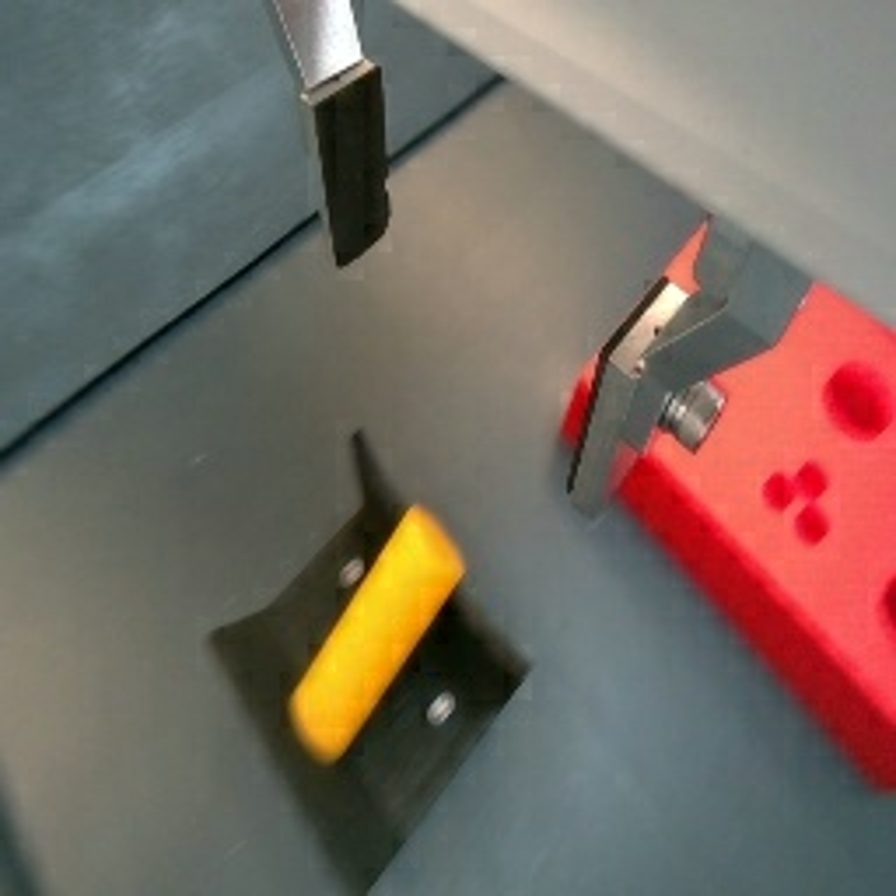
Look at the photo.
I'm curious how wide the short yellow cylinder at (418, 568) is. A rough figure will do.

Best guess: 3 cm.

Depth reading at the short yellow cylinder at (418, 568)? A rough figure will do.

25 cm from the camera.

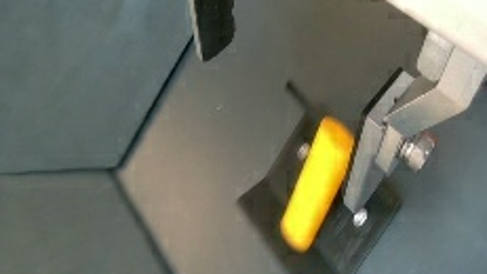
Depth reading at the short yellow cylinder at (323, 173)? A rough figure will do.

27 cm from the camera.

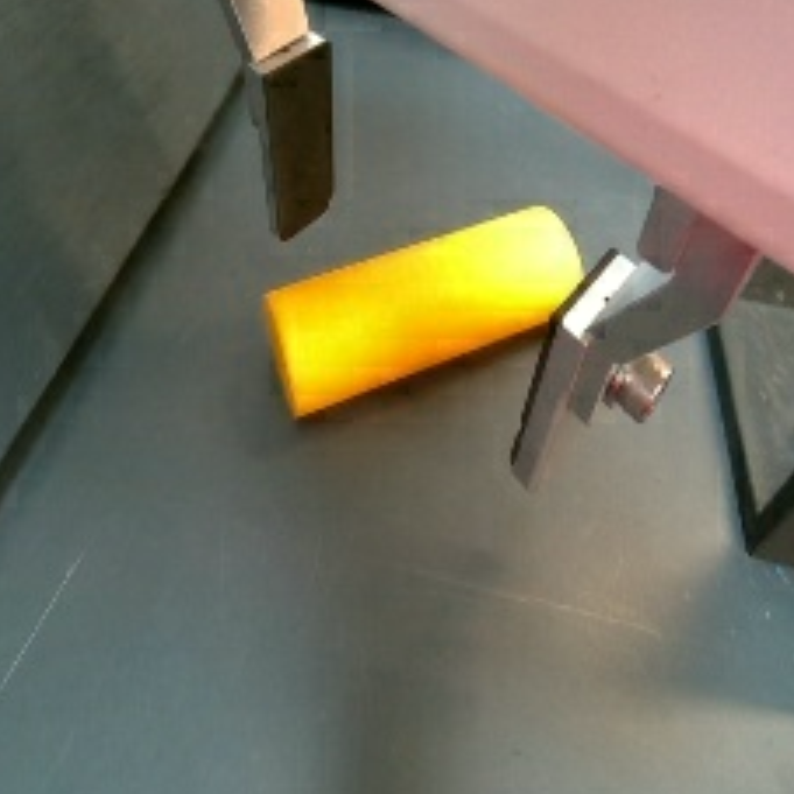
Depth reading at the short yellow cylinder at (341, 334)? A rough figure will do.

16 cm from the camera.

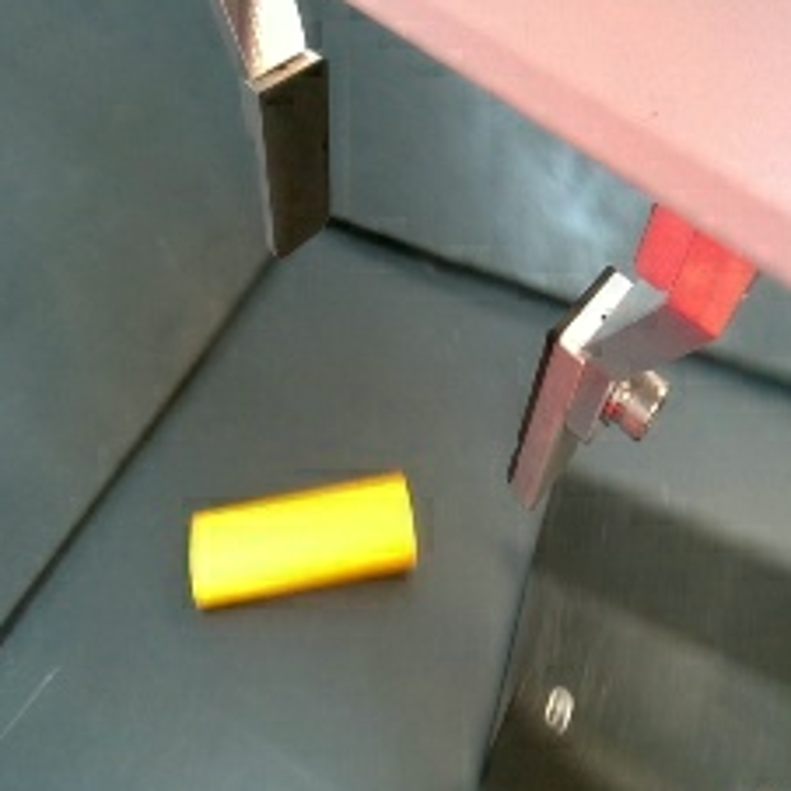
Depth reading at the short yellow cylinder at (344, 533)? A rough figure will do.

25 cm from the camera.

